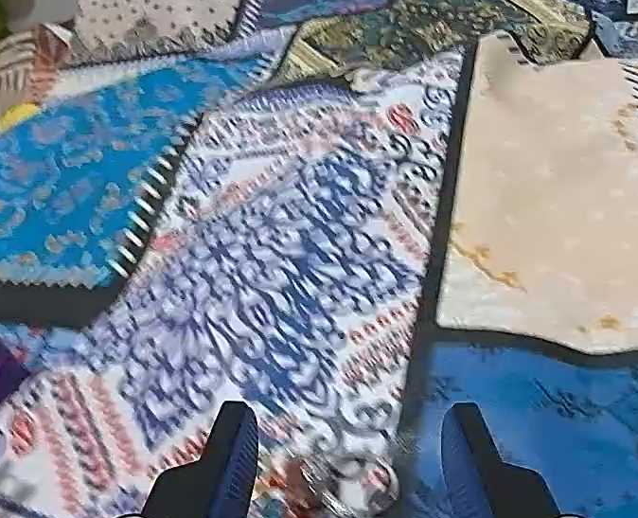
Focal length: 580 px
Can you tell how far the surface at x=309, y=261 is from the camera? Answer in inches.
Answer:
About 8.2 inches.
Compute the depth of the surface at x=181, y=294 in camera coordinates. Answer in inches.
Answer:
About 8.1 inches.
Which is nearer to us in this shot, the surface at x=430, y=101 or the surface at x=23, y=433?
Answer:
The surface at x=23, y=433.
